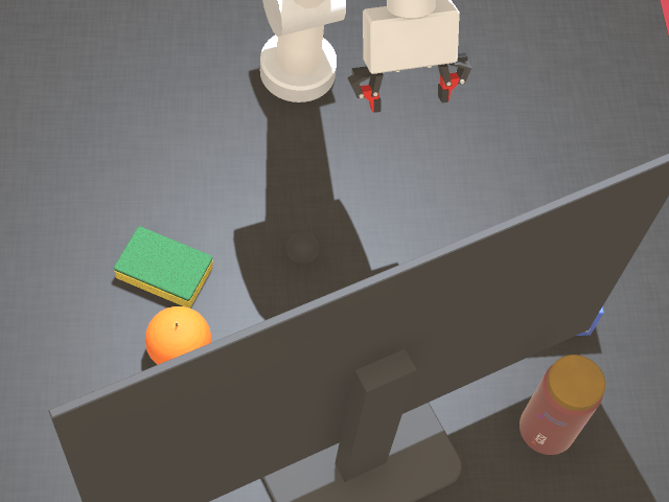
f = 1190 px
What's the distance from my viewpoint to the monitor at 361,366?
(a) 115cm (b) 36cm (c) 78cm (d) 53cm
a
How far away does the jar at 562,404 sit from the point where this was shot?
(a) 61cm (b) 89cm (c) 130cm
c
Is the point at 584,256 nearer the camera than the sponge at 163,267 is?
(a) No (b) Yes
b
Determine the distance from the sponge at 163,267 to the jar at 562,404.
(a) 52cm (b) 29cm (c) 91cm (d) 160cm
a
